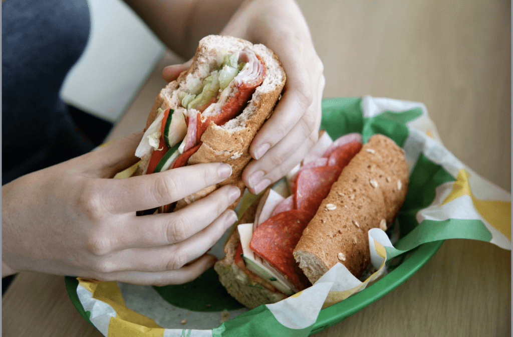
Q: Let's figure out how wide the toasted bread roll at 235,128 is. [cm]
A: Approximately 6.8 centimeters
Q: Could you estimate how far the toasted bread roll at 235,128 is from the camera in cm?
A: Approximately 28.8 centimeters
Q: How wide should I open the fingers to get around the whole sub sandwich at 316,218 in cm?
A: Approximately 8.2 centimeters
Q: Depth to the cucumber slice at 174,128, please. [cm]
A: Approximately 28.0 centimeters
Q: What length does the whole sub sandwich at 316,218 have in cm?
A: Approximately 14.8 centimeters
